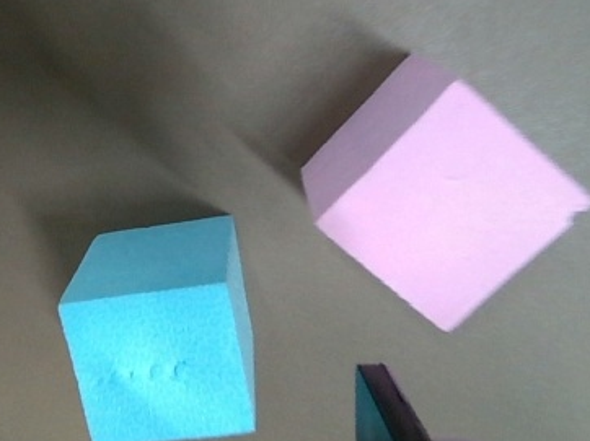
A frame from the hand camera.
Please find the distance between the light blue block seen at (162, 332) and the gripper's fingertips. Use millimeters. -> 49 millimetres.
